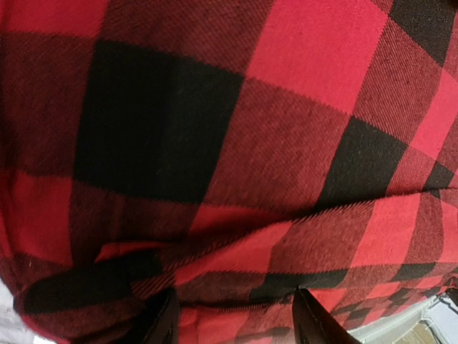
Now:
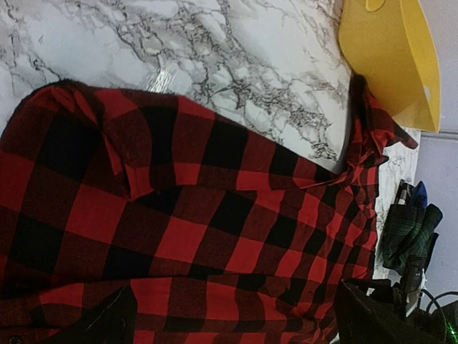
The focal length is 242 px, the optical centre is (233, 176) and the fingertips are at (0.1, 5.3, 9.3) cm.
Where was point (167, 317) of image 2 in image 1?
[402, 266]
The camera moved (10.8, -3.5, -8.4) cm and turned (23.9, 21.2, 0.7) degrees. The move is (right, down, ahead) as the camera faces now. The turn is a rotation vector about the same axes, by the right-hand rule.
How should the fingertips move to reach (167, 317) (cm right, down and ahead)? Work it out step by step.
Same point in image 1: (402, 266)
Lens distortion: too large to triangulate
Estimated depth ~ 18.5 cm
Right of the camera ~ -5.9 cm
Down from the camera ~ 12.6 cm
Offset = (right, down, depth) - fingertips = (-5.9, 12.6, 18.5) - (0.1, 5.3, 9.3) = (-6.0, 7.3, 9.2) cm
Is that point where the fingertips would close? no
